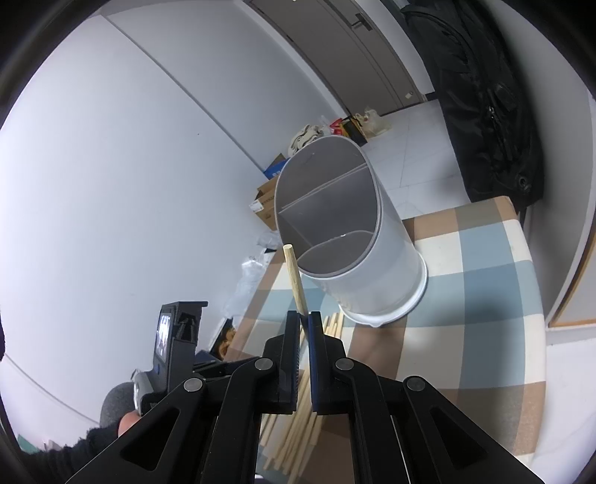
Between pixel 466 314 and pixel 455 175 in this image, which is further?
pixel 455 175

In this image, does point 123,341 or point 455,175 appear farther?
point 455,175

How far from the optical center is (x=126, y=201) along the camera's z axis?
79.1 centimetres

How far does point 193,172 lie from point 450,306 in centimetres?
122.3

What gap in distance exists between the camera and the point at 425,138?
1208 mm

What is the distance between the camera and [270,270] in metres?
0.461

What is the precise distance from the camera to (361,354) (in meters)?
0.228

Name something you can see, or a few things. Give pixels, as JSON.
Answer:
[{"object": "black bag", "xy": [484, 112]}]

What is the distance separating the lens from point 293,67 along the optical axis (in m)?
1.697

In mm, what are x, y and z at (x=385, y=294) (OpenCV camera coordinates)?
(75, 33, 202)

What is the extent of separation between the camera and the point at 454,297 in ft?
0.648

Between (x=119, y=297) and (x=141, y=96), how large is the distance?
3.475 feet

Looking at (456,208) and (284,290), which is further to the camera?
(284,290)

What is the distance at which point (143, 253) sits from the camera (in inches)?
33.71

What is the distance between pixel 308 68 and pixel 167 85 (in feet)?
5.052

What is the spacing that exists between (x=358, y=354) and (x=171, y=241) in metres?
1.017

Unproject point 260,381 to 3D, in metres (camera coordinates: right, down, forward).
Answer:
(-0.015, 0.042, 0.070)

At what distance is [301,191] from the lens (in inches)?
9.42
